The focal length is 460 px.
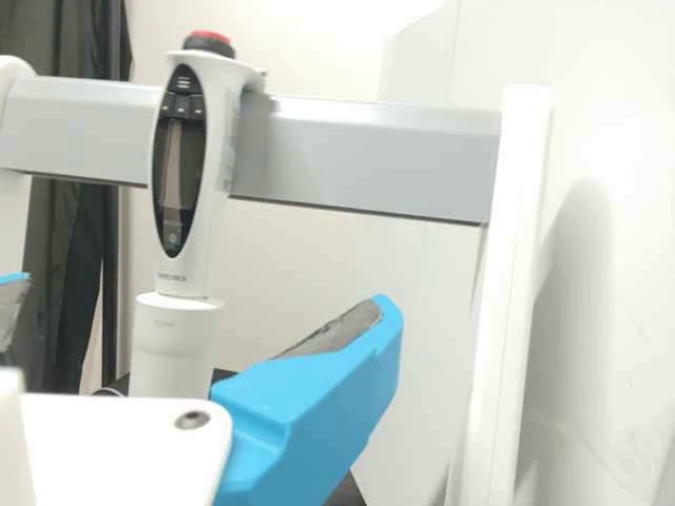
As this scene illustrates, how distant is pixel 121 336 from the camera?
1165mm

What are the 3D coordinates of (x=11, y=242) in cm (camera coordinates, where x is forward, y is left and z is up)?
(25.8, 18.4, 0.5)

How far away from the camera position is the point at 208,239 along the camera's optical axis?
0.683 feet

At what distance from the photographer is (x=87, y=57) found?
3.347ft

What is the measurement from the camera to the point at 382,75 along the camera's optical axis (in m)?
0.463

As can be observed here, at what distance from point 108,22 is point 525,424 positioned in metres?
1.150

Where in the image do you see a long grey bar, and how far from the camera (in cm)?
[365,158], 21.0 cm

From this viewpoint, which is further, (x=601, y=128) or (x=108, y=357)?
(x=108, y=357)

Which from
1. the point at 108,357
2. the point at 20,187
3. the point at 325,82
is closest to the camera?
the point at 20,187

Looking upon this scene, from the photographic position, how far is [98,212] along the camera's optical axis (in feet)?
3.530

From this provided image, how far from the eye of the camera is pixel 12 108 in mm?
244

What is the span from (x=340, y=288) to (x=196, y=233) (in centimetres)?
83.1

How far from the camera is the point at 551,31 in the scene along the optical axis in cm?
24.8

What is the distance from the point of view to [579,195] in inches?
8.89

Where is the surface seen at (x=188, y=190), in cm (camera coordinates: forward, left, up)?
(20.3, 6.8, 2.8)

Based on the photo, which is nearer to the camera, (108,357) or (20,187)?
(20,187)

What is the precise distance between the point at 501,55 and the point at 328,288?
784 millimetres

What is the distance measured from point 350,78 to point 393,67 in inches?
22.60
